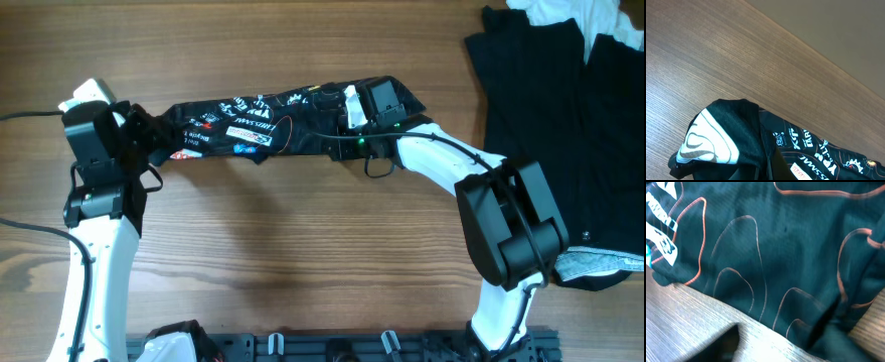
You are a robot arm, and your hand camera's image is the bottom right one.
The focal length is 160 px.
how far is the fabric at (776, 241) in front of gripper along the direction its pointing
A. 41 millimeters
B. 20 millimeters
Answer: A
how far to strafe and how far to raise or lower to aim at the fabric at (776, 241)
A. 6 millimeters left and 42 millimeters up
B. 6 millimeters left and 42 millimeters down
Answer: A
